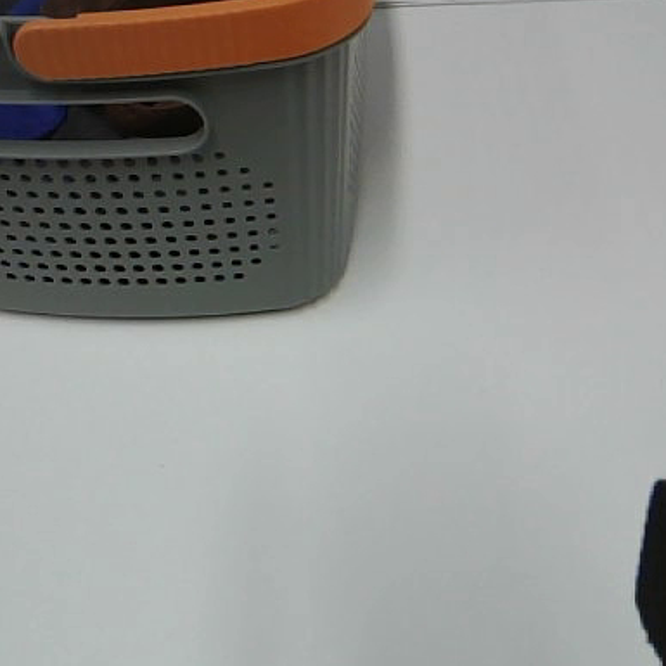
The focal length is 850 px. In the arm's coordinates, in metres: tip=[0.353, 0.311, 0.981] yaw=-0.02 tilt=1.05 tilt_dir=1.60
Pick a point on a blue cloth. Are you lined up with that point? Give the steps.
Blue cloth: at (0, 118)
Going straight down, the gripper lands: below the picture
Error right in the picture: about -0.176 m
Error up in the picture: about 0.341 m
Picture right, in the arm's axes = (cos(yaw), sin(yaw)) = (cos(-0.02), sin(-0.02)) = (1.000, -0.020)
Picture up, in the arm's axes = (-sin(yaw), cos(yaw)) = (0.020, 1.000)
Move = error right * picture right + error up * picture up = -0.176 * (1.000, -0.020) + 0.341 * (0.020, 1.000) = (-0.169, 0.345) m
New position = tip + move = (0.353, 0.311) + (-0.169, 0.345) = (0.184, 0.656) m
Length of the move = sqrt((-0.169)^2 + 0.345^2) = 0.384 m
Lined up (within 0.02 m)? 0.384 >= 0.02, so no
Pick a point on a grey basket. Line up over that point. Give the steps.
Grey basket: at (146, 208)
Going straight down, the gripper lands: below the picture
Error right in the picture: about -0.083 m
Error up in the picture: about 0.254 m
Picture right, in the arm's axes = (cos(yaw), sin(yaw)) = (cos(-0.02), sin(-0.02)) = (1.000, -0.020)
Picture up, in the arm's axes = (-sin(yaw), cos(yaw)) = (0.020, 1.000)
Move = error right * picture right + error up * picture up = -0.083 * (1.000, -0.020) + 0.254 * (0.020, 1.000) = (-0.078, 0.256) m
New position = tip + move = (0.353, 0.311) + (-0.078, 0.256) = (0.275, 0.567) m
Length of the move = sqrt((-0.078)^2 + 0.256^2) = 0.268 m
Lined up before moving (within 0.02 m)? 0.268 >= 0.02, so no
